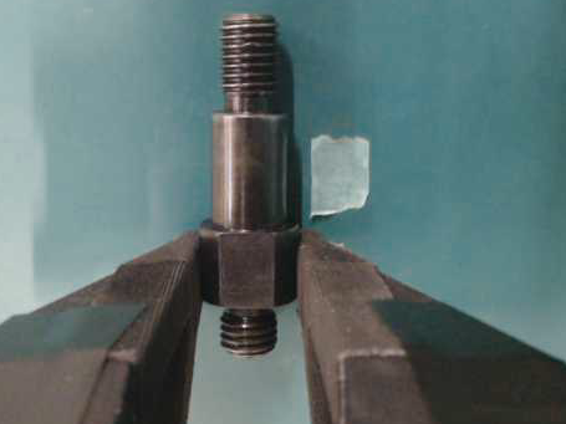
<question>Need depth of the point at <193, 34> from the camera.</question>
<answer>15.0 centimetres</answer>
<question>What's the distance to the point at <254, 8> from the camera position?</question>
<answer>14.9 centimetres</answer>
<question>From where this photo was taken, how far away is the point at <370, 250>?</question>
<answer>16.5 centimetres</answer>
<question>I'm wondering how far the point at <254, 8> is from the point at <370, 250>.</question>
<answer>5.3 centimetres</answer>
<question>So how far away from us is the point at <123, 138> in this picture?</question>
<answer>15.6 centimetres</answer>
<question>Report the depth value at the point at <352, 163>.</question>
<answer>15.9 centimetres</answer>
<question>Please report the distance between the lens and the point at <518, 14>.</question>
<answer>15.1 centimetres</answer>
